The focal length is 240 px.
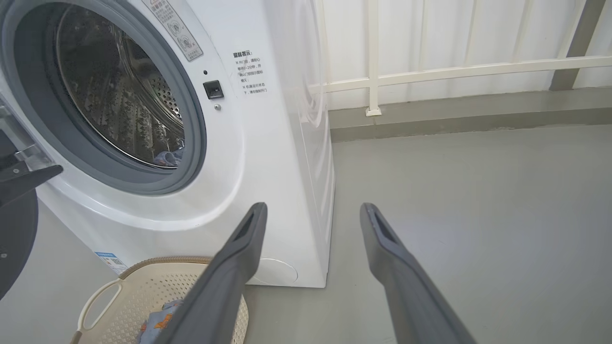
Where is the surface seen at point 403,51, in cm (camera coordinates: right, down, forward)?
(42.5, -52.1, 101.5)

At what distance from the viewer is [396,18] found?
94.7cm

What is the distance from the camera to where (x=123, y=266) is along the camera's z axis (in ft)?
1.924

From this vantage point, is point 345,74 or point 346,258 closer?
point 346,258

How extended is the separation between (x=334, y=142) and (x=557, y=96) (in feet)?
3.268

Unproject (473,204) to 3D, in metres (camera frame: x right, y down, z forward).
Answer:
(0.478, 0.090, 0.669)

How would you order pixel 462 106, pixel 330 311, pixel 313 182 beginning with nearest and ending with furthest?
1. pixel 313 182
2. pixel 330 311
3. pixel 462 106

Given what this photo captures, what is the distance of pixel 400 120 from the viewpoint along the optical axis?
3.425 feet

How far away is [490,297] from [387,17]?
100.8 centimetres

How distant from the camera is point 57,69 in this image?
0.377 m

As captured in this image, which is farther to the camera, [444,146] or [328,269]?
[444,146]

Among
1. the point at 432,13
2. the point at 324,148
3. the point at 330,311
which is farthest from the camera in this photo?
the point at 432,13

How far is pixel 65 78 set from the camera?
1.306ft

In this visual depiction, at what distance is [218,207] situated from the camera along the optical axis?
16.34 inches

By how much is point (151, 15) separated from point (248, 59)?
121 mm

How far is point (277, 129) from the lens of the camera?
297 millimetres

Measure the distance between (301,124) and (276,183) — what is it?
0.308ft

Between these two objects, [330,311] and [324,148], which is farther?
[324,148]

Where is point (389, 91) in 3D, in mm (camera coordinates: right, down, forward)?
(422, -400, 1177)

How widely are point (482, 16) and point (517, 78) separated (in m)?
0.353

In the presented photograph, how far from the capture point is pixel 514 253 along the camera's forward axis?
0.525 meters

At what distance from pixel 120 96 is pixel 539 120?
4.680ft

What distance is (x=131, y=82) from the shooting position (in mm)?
568
